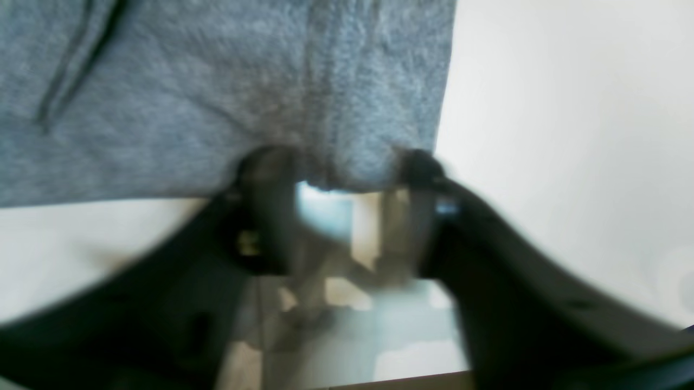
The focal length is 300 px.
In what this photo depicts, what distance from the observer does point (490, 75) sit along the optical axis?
0.149 m

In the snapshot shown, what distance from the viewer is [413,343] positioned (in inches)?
6.82

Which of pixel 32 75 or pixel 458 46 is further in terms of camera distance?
pixel 458 46

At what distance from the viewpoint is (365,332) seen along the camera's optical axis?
16.7 centimetres

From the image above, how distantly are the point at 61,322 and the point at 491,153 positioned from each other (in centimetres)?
17.1

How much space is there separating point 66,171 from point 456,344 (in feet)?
0.695

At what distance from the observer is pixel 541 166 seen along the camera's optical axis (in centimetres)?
16.3

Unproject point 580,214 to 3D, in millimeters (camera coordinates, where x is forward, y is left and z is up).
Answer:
(173, -136, -11)

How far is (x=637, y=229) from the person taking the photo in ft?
0.593

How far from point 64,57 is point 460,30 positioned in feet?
0.536

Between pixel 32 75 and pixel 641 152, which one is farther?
pixel 641 152

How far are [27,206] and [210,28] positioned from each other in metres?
0.116

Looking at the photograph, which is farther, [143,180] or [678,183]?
[678,183]

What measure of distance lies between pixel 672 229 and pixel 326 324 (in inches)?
8.80

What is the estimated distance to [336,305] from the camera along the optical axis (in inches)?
6.38

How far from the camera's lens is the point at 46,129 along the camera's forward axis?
0.110 metres

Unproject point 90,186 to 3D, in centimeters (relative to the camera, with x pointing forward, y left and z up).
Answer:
(12.4, 10.8, 0.4)

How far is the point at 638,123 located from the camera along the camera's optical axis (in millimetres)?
167

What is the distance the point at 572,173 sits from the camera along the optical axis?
0.548 ft

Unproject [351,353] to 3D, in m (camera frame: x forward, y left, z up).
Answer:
(0.169, -0.002, -0.090)

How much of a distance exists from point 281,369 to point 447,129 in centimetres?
15.8
